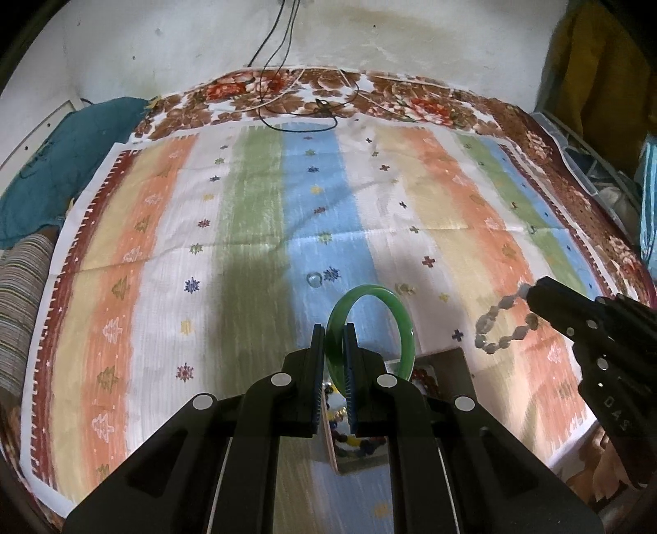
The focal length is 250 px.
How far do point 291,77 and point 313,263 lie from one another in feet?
2.388

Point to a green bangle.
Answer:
(400, 325)

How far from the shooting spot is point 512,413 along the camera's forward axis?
22.3 centimetres

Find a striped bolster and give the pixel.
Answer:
(21, 312)

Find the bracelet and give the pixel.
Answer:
(499, 327)

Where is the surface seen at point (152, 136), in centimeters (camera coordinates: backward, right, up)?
(-51.7, -52.7, 39.2)

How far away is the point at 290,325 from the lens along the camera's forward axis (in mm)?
284

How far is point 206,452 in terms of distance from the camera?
4.8 cm

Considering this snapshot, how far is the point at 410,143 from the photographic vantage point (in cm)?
55.0

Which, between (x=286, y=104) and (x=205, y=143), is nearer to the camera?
(x=205, y=143)

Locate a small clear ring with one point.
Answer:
(314,279)

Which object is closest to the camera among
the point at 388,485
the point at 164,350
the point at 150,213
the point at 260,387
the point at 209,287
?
the point at 260,387

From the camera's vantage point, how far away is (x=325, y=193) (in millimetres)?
413

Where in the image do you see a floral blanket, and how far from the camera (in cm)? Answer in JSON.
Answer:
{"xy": [411, 99], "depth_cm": 67.4}

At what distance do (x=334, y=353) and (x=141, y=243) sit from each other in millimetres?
387

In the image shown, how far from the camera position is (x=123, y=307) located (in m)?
0.260

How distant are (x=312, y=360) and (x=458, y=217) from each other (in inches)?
16.39

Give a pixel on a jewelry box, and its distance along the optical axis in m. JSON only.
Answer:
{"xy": [448, 362], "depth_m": 0.229}

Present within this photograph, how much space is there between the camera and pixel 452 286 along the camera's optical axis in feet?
1.074

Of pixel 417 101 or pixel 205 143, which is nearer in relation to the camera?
pixel 205 143

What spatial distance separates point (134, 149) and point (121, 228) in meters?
0.346

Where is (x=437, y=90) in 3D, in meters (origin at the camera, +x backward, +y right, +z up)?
(-0.731, 0.406, 0.699)

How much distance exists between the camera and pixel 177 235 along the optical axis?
337mm
